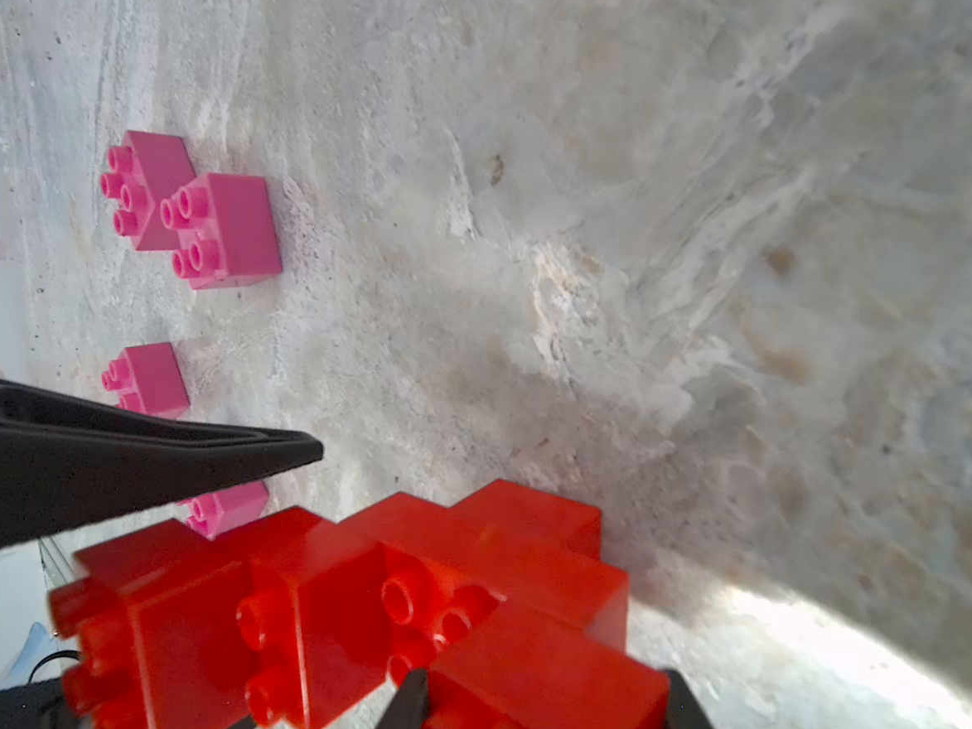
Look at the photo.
| estimated width of the pink block at x=220, y=210 | 0.034 meters |
| sensor-to-pink lego brick at x=142, y=375 distance | 0.260 meters |
